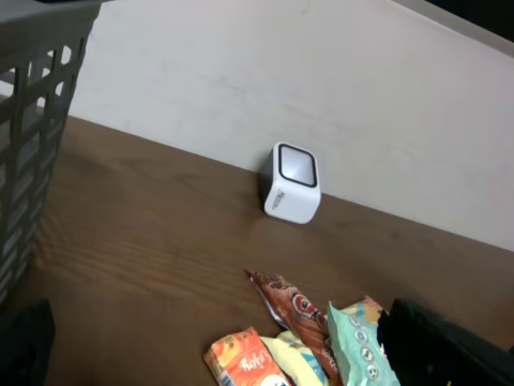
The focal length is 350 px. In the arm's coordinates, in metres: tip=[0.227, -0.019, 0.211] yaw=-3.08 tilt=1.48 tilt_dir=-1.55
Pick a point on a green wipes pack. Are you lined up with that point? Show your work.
Green wipes pack: at (362, 362)
Spot straight below the gripper: below the picture
Error right in the picture ≈ 0.197 m
Error up in the picture ≈ 0.118 m
Picture right, in the arm's axes = (cos(yaw), sin(yaw)) = (cos(-3.08), sin(-3.08)) = (-0.998, -0.062)
Picture up, in the arm's axes = (-sin(yaw), cos(yaw)) = (0.062, -0.998)
Move = error right * picture right + error up * picture up = 0.197 * (-0.998, -0.062) + 0.118 * (0.062, -0.998) = (-0.189, -0.130) m
Target = tip + move = (0.227, -0.019) + (-0.189, -0.130) = (0.038, -0.149) m
Length of the move = sqrt((-0.189)^2 + (-0.130)^2) = 0.229 m
Lined up (within 0.02 m)? 0.229 >= 0.02, so no
